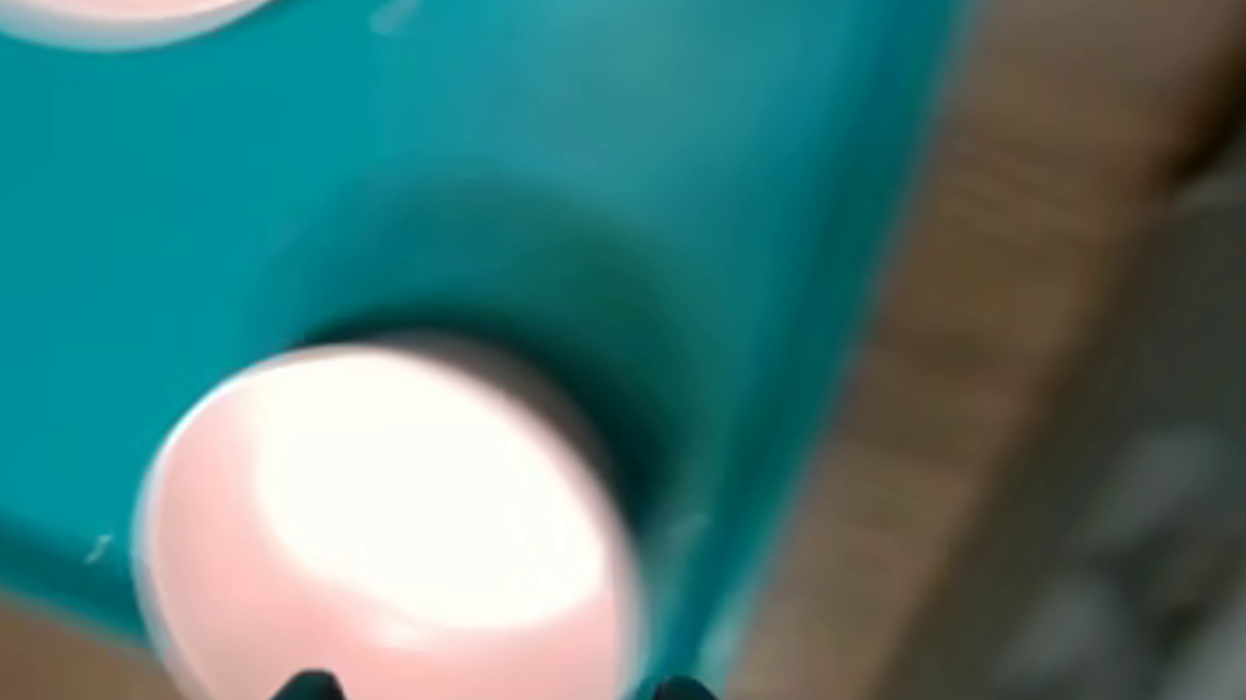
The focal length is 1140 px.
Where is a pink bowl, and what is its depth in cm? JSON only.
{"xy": [390, 568], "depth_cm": 30.7}
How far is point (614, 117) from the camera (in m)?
0.27
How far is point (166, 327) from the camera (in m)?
0.32
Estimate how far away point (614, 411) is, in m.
0.29
